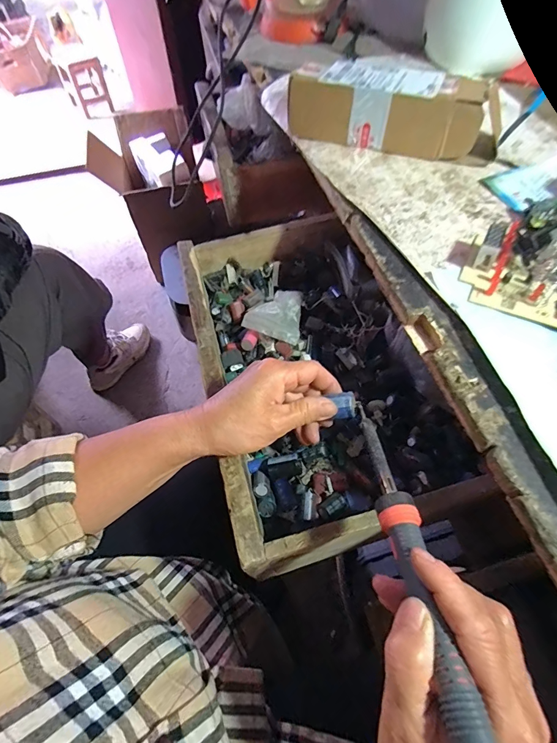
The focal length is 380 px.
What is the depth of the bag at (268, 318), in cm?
45.6
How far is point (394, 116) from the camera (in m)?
0.409
